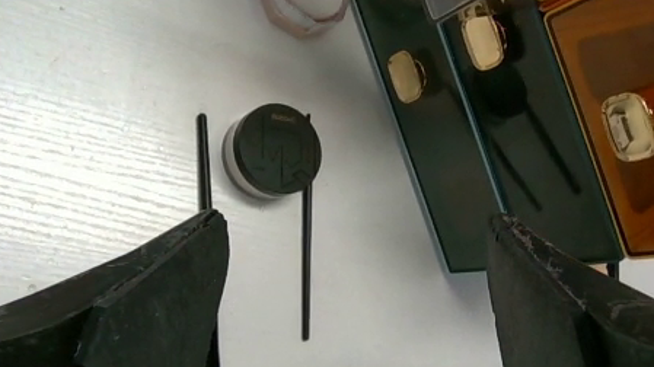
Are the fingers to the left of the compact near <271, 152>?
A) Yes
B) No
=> B) No
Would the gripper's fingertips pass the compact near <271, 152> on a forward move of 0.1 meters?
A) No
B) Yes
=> A) No
